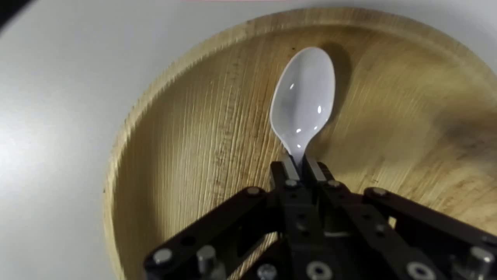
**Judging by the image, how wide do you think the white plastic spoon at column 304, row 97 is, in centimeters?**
3.6 cm

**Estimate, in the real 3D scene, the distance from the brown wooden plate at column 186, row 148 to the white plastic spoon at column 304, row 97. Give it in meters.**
0.081 m

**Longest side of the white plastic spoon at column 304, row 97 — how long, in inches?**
2.2 in

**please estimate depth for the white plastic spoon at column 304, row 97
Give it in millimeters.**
154 mm

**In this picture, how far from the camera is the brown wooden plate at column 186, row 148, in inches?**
6.8 in

